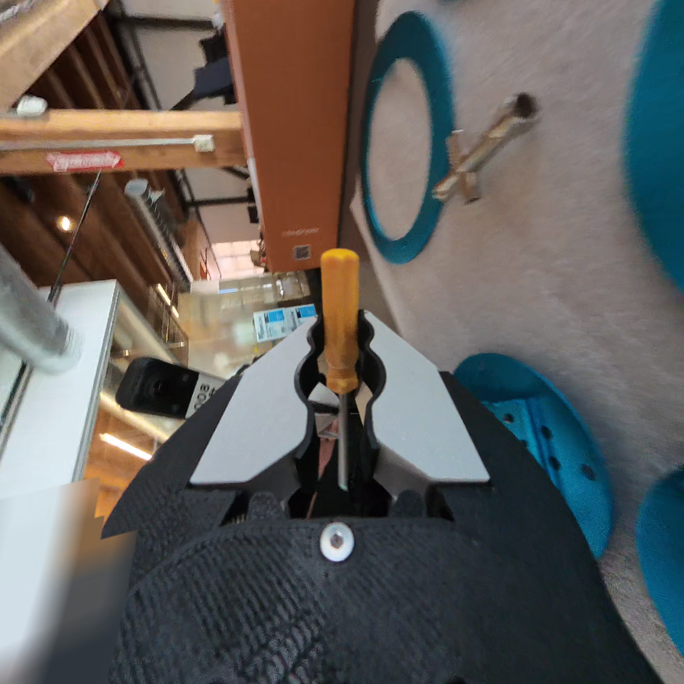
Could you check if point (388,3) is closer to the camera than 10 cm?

Nope

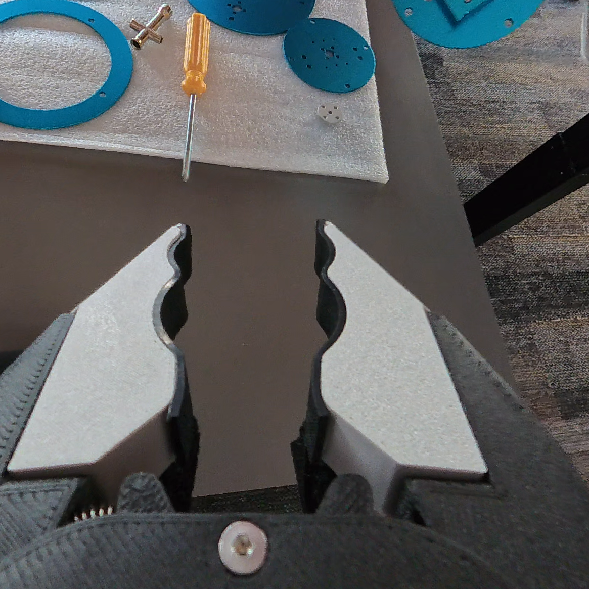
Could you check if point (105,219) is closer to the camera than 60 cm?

Yep

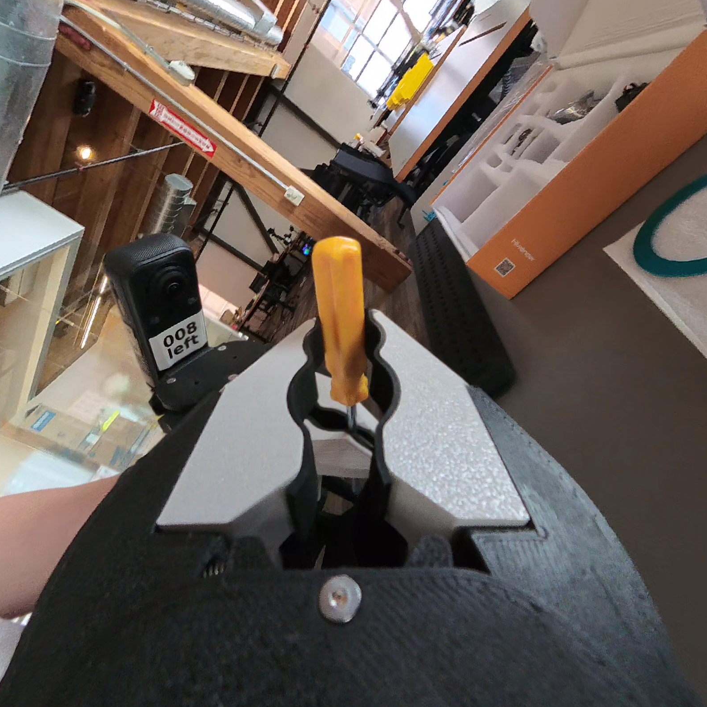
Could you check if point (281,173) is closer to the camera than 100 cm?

Nope

